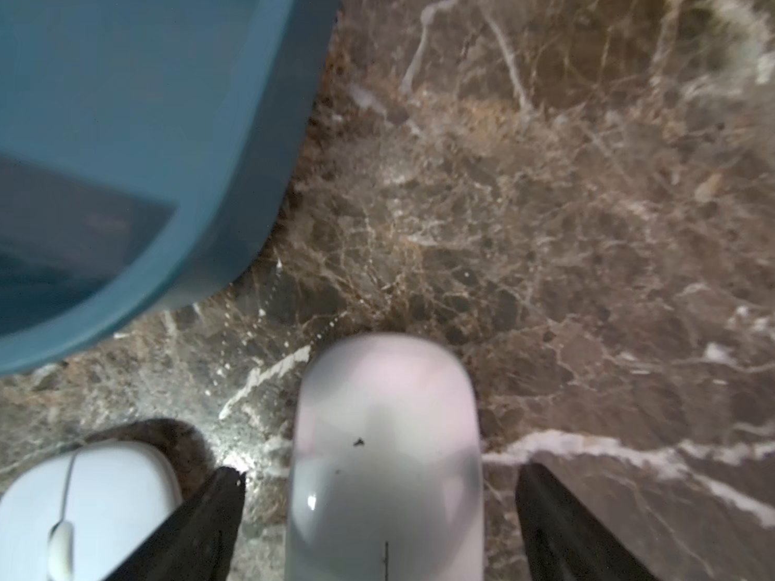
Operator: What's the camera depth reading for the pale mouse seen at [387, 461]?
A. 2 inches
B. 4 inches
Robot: B
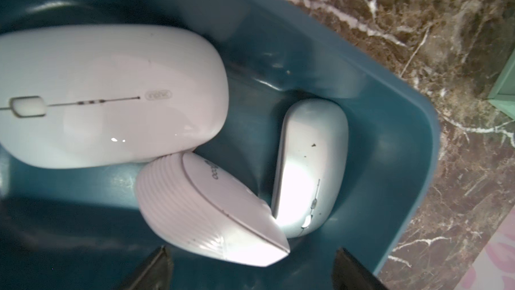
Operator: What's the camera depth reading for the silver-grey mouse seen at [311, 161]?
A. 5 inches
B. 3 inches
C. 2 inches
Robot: A
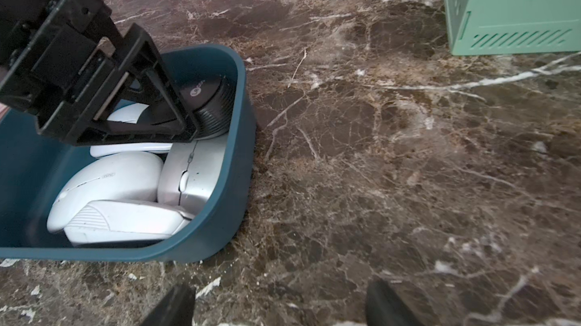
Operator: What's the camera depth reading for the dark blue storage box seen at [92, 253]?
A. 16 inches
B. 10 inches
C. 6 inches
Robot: C
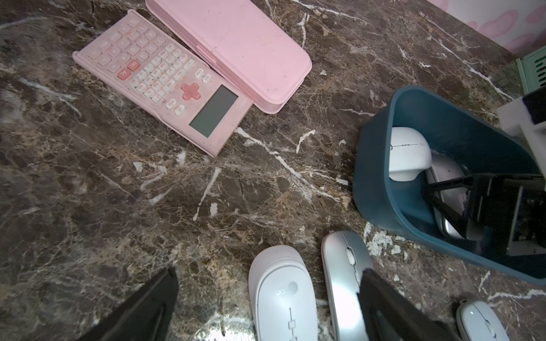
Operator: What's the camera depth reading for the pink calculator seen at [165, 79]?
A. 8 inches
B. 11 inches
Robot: A
